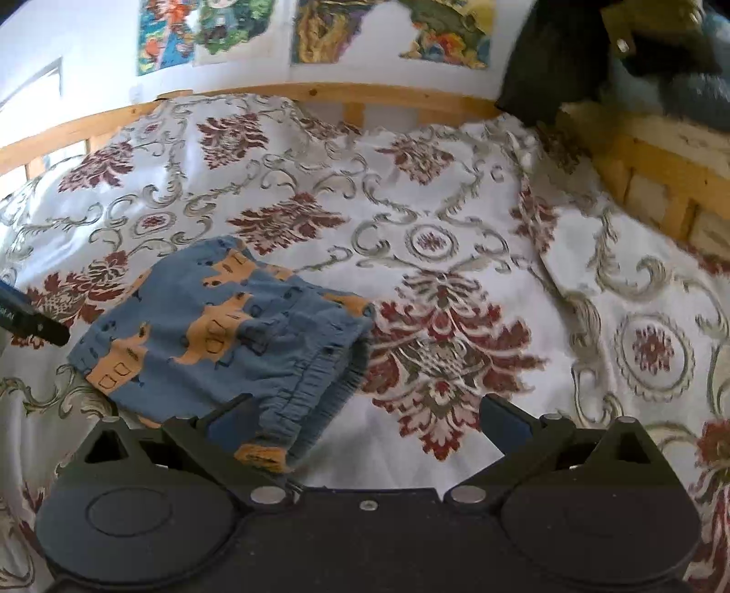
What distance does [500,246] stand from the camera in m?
0.39

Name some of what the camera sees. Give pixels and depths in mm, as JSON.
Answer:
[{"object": "pants", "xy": [219, 337], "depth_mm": 215}, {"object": "wooden bed rail", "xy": [365, 98], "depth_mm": 734}]

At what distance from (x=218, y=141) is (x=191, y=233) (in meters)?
0.28

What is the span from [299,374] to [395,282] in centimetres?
14.7

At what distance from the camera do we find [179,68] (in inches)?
28.17

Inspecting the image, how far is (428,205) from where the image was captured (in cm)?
50.2

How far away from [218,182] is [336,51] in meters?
0.53

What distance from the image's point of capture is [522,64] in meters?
0.46

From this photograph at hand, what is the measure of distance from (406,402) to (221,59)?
3.421 ft

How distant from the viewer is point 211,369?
0.679ft

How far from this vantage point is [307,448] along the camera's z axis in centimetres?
17.7

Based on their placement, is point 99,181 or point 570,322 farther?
point 99,181

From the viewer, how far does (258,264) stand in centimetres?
31.9

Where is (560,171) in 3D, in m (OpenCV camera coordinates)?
(0.354, -0.267, 0.521)

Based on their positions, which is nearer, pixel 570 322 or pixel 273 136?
pixel 570 322

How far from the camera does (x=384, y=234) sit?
0.41 meters

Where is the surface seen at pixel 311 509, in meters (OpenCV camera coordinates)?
(-0.010, 0.034, 0.052)

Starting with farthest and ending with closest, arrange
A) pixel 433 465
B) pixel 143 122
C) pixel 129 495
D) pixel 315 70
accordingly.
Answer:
1. pixel 315 70
2. pixel 143 122
3. pixel 433 465
4. pixel 129 495
